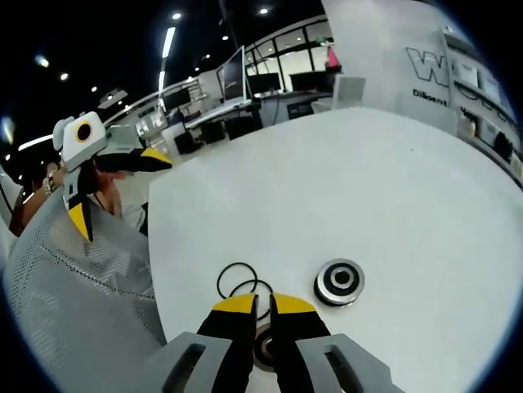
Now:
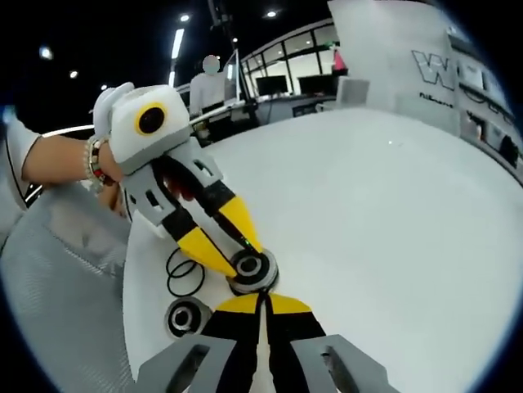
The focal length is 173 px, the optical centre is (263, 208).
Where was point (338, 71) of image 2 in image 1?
[332, 68]
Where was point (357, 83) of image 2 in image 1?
[353, 81]
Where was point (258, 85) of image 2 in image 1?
[249, 83]
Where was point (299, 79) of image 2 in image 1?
[291, 75]
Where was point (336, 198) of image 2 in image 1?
[374, 206]
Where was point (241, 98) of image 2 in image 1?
[247, 97]
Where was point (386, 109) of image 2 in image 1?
[380, 106]
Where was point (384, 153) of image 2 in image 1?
[399, 158]
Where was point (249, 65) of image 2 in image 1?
hidden
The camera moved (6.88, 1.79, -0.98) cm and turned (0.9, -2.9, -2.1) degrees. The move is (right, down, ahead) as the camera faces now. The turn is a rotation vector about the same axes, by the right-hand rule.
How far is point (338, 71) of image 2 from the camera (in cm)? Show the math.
Match in image 1: (332, 68)
Lens distortion: too large to triangulate
Depth by eye ≈ 156.4 cm
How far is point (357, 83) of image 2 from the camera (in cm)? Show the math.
Match in image 1: (353, 81)
Lens distortion: too large to triangulate
Depth by eye ≈ 108.3 cm
